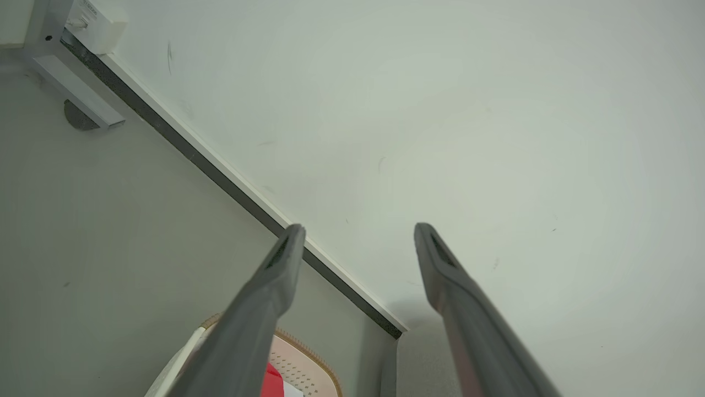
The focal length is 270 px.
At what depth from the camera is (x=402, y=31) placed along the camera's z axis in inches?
18.88

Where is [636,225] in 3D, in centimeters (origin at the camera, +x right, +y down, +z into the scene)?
(67.8, 3.5, 60.9)

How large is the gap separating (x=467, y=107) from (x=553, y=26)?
184 millimetres

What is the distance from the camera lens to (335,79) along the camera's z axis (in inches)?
21.11

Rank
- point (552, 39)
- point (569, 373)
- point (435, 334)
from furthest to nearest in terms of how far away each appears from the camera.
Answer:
1. point (569, 373)
2. point (435, 334)
3. point (552, 39)

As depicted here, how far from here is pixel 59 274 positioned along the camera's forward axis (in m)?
0.38

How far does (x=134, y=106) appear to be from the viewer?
608 millimetres

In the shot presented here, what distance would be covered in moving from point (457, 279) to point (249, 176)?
0.68 metres

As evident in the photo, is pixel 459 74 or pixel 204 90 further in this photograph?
pixel 204 90

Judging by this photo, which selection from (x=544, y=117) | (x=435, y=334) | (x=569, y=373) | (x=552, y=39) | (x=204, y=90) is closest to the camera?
(x=552, y=39)

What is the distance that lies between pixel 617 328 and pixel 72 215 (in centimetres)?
138.6

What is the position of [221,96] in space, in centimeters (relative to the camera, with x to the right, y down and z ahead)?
(-28.6, -25.1, 58.1)

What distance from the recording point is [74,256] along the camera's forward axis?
0.40 m

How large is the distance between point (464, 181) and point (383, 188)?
0.19 metres

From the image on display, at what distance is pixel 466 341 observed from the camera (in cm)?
6.1

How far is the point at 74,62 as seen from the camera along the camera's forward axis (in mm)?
546

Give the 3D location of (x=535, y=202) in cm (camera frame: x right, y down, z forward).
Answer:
(42.7, -2.0, 61.6)

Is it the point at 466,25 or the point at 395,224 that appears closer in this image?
the point at 466,25

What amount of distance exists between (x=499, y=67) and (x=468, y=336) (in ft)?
1.89

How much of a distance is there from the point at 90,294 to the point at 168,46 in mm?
493

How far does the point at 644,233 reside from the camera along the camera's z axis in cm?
61.7

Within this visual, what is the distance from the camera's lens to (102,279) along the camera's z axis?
16.26 inches
